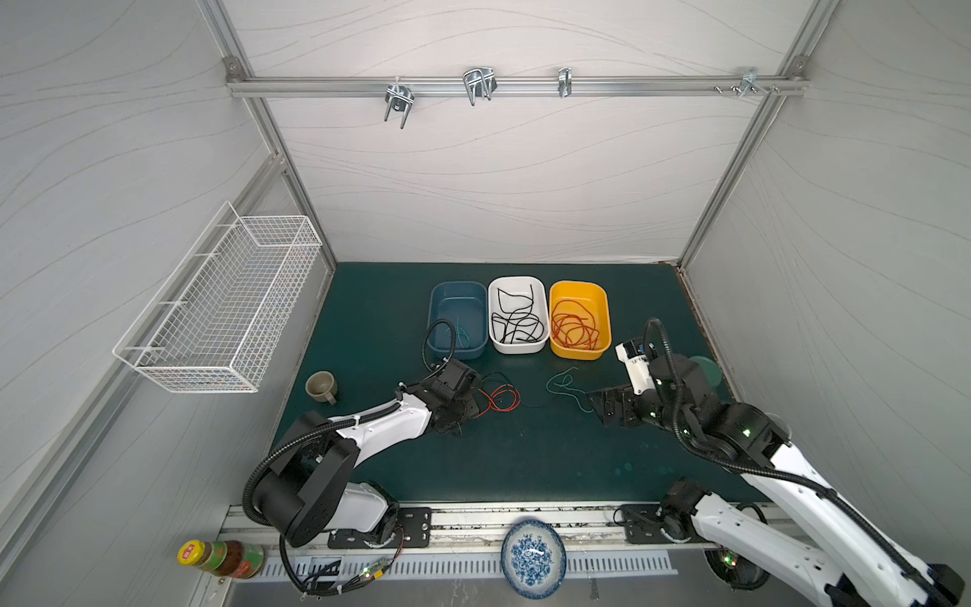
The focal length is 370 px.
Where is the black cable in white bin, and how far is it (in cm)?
(516, 321), 106.9 cm
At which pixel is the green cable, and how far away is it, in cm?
(570, 396), 93.2 cm
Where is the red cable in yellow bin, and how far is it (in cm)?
(574, 326), 107.0 cm
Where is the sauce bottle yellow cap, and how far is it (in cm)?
(235, 558), 63.7 cm
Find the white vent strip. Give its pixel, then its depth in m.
(420, 565), 0.710 m
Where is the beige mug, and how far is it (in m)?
(321, 386), 0.934 m
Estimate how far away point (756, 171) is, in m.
0.947
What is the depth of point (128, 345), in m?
0.564
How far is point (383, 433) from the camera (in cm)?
52.0
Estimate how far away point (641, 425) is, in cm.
63.0
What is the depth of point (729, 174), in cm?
100.2
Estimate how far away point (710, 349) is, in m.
1.041
